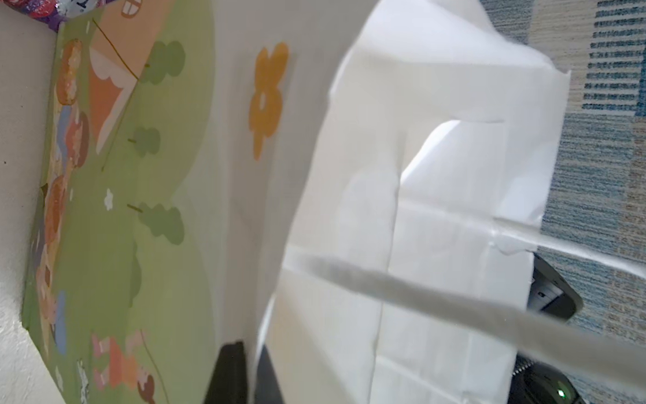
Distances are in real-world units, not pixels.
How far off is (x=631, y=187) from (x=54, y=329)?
0.752 metres

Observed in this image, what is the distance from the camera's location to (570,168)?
0.709 metres

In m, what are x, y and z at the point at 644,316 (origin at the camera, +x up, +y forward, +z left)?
(-0.138, 0.671, -0.431)

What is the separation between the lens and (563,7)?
2.294 feet

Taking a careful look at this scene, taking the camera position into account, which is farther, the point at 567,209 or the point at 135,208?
the point at 567,209

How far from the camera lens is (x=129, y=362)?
0.443 feet

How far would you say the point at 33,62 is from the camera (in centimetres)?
22.7

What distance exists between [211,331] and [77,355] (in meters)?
0.107

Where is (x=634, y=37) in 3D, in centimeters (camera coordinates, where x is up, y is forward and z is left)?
(23.4, 65.4, -44.9)

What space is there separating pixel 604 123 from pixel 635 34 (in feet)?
0.415

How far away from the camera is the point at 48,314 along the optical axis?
201mm

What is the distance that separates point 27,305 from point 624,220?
2.504ft

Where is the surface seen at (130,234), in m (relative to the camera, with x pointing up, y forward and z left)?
(-0.012, 0.137, 0.073)

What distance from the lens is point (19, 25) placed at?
21.5cm

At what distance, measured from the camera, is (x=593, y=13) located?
67.9cm

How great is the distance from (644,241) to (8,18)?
2.640 feet

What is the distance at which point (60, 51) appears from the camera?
21.5 cm

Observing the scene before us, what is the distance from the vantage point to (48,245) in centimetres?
20.8

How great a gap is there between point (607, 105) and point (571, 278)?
0.254 m
